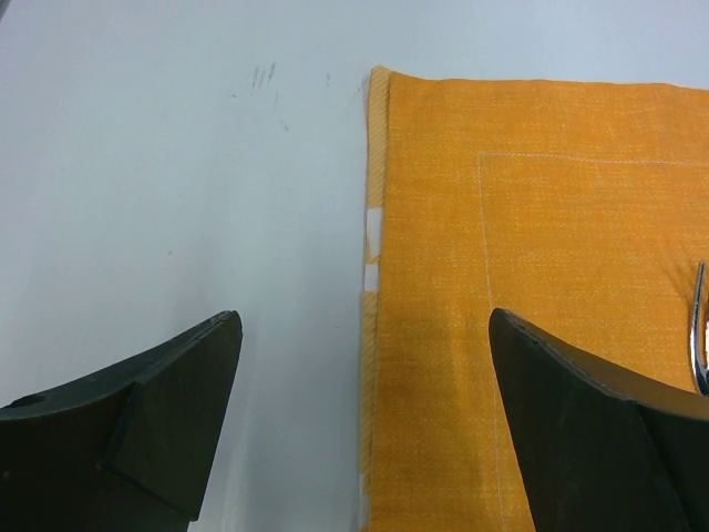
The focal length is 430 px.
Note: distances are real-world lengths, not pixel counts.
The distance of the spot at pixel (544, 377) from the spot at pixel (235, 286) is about 13 centimetres.
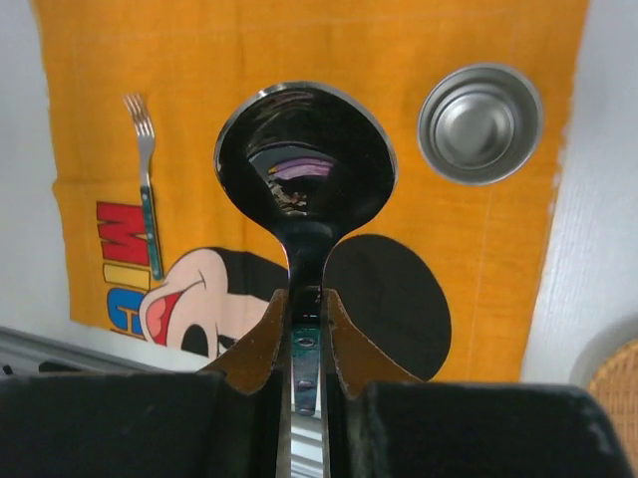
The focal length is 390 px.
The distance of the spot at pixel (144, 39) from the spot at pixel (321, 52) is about 20 centimetres.
